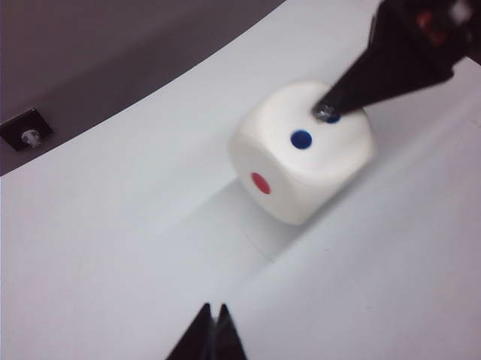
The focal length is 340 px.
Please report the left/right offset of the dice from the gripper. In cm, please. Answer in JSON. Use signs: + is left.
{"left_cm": -3.8}
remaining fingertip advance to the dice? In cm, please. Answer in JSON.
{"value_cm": 13.6}
